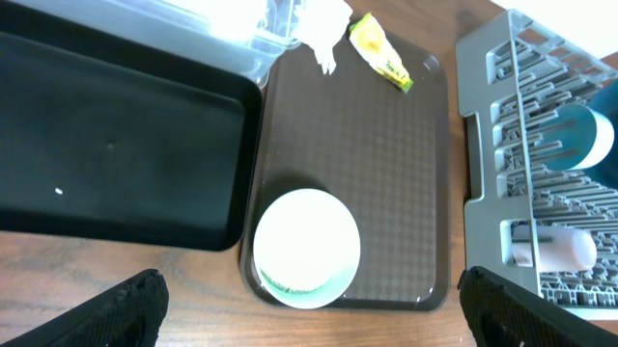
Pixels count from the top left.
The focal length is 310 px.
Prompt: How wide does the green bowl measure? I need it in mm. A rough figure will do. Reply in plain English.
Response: About 115 mm across.

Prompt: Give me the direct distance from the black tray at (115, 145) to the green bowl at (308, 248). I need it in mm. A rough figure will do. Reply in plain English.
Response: ~226 mm

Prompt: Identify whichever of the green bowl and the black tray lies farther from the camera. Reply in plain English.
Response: Looks like the green bowl.

